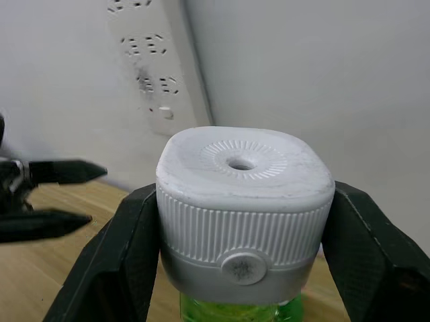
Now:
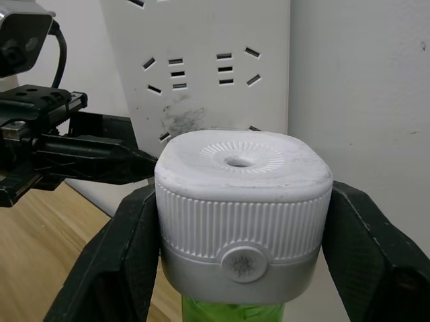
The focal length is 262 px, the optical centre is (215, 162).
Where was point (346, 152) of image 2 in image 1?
[241, 73]
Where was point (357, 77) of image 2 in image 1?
[230, 23]
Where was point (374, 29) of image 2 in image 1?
out of view
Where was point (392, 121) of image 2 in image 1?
[256, 45]
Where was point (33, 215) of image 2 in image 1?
[49, 200]
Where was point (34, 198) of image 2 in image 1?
[47, 189]
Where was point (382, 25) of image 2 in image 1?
out of view
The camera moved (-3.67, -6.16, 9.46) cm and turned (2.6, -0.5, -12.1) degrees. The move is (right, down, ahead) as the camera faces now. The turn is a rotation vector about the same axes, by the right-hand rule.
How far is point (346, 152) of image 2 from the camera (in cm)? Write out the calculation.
Match in image 1: (241, 73)
Lens distortion: small
Without the rotation = (241, 73) rotated by (-2.6, 0.5, 12.1) degrees = (260, 93)
Parallax in x = 260 - 346 = -86 px
Pixels from centre = 260 - 215 = 45 px
Depth = (focal length * move right - pixels from centre * move ahead) / parallax = (262 * (-3.67) - 45 * 9.46) / (-86) = (-961.54 - 425.7) / (-86) = -1387.24 / (-86) = 16.1 cm
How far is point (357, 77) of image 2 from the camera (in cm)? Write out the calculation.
Match in image 1: (230, 23)
Lens distortion: small
Without the rotation = (230, 23) rotated by (-2.6, 0.5, 12.1) degrees = (259, 44)
Parallax in x = 259 - 357 = -98 px
Pixels from centre = 259 - 215 = 44 px
Depth = (focal length * move right - pixels from centre * move ahead) / parallax = (262 * (-3.67) - 44 * 9.46) / (-98) = (-961.54 - 416.24) / (-98) = -1377.78 / (-98) = 14.1 cm
